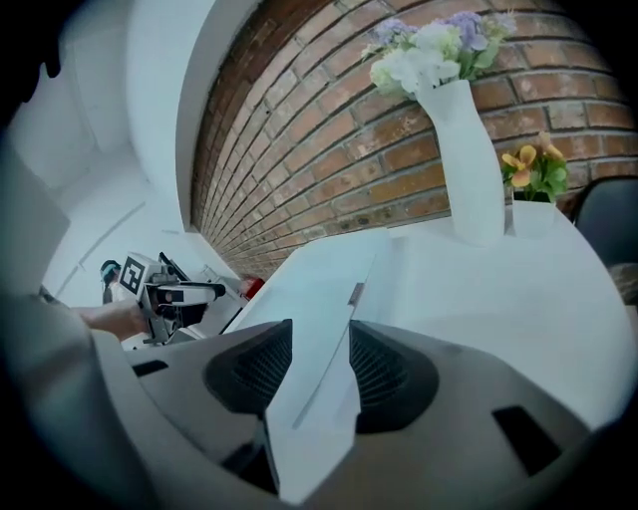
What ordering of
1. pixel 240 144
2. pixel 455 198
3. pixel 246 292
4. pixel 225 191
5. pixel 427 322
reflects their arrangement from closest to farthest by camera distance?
pixel 427 322, pixel 455 198, pixel 240 144, pixel 225 191, pixel 246 292

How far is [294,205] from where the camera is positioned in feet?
1.691

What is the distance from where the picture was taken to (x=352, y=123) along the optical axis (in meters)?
0.264

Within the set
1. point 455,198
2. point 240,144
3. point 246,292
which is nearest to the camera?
point 455,198

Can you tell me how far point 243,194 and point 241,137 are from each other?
26.4 cm

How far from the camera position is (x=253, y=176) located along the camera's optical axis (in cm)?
52.8

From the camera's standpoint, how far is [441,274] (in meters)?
0.200

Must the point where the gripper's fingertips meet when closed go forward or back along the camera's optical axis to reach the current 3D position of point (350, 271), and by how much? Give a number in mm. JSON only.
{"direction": "forward", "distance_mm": 139}

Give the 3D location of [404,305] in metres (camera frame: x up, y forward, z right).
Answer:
(-0.083, 0.203, 0.127)

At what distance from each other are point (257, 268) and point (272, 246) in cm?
51.9

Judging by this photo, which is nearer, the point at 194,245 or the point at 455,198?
the point at 455,198

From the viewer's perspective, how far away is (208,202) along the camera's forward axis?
0.927 m

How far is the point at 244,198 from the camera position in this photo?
2.135 feet

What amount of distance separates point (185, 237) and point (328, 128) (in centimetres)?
238.3

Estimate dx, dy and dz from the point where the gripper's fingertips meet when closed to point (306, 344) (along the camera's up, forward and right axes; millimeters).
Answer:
(-69, 70, -11)

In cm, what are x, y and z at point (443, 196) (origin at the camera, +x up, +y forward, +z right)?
(11.5, 26.3, 26.5)

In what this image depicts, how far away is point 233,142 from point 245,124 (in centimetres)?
11.6

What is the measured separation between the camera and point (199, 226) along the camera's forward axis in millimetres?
1542

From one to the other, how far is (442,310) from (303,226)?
19.36 inches

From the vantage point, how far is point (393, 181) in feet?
1.001

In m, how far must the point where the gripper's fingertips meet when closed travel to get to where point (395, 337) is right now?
0.061

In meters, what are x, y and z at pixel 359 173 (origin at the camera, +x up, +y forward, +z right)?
(0.184, 0.335, 0.094)

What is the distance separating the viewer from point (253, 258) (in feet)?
3.633

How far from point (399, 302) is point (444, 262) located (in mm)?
104

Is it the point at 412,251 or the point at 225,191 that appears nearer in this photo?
the point at 412,251

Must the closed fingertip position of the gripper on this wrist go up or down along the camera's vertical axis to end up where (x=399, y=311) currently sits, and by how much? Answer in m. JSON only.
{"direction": "down", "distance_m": 0.038}

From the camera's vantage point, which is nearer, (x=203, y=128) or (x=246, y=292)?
(x=203, y=128)
